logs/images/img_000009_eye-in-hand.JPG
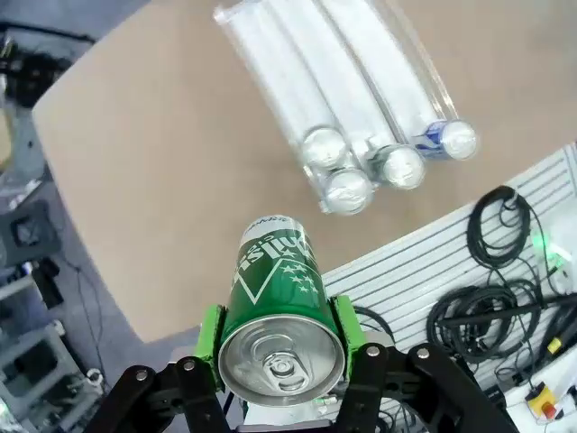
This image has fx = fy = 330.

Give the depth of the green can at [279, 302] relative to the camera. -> 0.121 metres
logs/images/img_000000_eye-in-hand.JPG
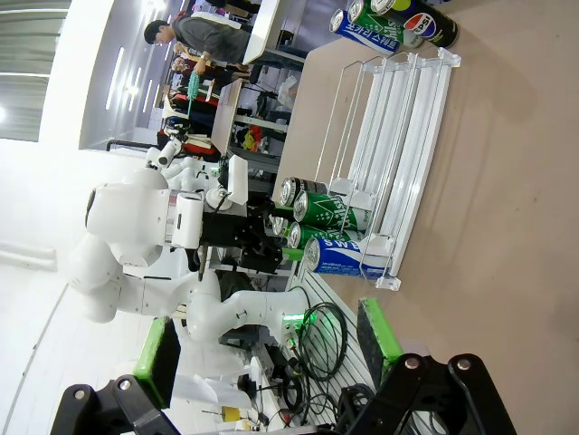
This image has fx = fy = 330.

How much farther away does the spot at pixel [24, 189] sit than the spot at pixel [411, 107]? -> 2.728 metres
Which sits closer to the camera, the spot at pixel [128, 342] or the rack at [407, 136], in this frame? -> the rack at [407, 136]
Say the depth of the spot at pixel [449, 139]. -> 0.431 metres
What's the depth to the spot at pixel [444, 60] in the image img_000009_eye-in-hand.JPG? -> 0.456 metres
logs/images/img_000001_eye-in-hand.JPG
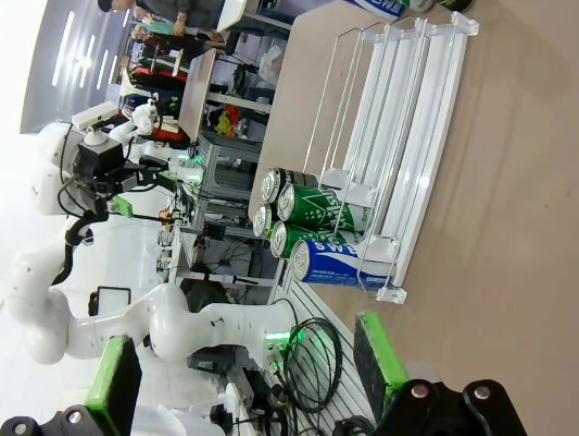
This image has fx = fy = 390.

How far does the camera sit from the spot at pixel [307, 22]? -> 0.936 metres
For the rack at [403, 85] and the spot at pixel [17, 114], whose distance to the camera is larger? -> the spot at pixel [17, 114]
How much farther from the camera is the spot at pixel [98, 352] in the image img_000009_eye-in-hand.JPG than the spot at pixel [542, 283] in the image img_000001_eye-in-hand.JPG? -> 1.451 metres
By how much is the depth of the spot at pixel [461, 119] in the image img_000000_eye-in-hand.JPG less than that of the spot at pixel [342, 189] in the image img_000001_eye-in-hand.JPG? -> 0.227 metres
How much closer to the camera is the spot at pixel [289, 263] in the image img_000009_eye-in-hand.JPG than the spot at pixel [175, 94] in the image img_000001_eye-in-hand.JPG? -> 3.519 metres
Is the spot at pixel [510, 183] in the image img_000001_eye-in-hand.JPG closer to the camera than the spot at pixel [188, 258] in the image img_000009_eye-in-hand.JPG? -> yes
